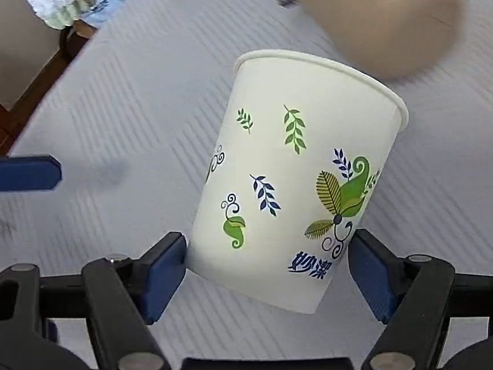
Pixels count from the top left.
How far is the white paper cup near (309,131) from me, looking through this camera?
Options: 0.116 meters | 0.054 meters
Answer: 0.116 meters
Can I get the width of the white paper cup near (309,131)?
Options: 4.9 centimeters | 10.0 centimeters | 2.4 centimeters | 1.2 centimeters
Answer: 4.9 centimeters
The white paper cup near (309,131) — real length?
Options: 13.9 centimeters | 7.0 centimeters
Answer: 7.0 centimeters
